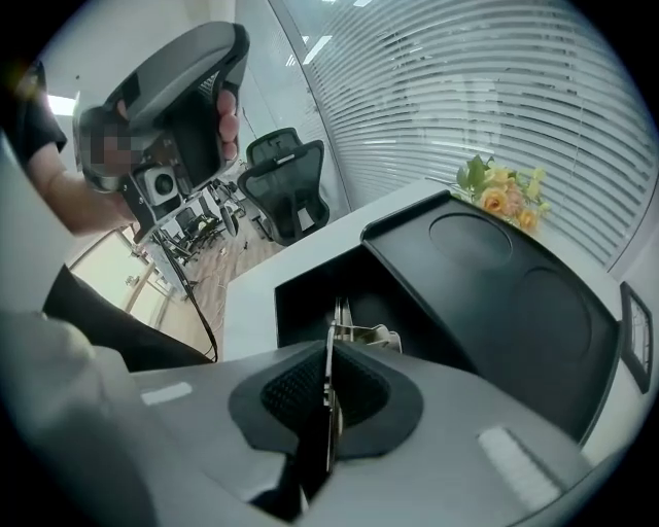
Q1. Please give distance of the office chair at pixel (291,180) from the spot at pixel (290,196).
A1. The vector from the office chair at pixel (291,180) to the spot at pixel (290,196) has a length of 120 mm.

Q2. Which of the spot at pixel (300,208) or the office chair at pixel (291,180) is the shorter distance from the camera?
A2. The spot at pixel (300,208) and the office chair at pixel (291,180) differ in depth, and the closer of them is the office chair at pixel (291,180).

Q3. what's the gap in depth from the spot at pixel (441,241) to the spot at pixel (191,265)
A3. Measured from the camera, the spot at pixel (191,265) sits behind the spot at pixel (441,241) by 3297 mm.

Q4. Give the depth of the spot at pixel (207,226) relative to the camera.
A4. The depth of the spot at pixel (207,226) is 3810 mm.

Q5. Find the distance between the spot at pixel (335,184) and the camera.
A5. The spot at pixel (335,184) sits 1048 mm from the camera.

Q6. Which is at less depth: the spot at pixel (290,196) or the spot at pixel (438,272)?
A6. Looking at the spot at pixel (290,196) and the spot at pixel (438,272), the camera sits closer to the spot at pixel (438,272).

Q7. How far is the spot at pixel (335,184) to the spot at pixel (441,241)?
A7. The distance separating the spot at pixel (335,184) and the spot at pixel (441,241) is roughly 1061 mm.

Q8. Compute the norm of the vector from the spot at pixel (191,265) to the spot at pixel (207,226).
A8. Measured in 3D, the distance from the spot at pixel (191,265) to the spot at pixel (207,226) is 1192 mm.

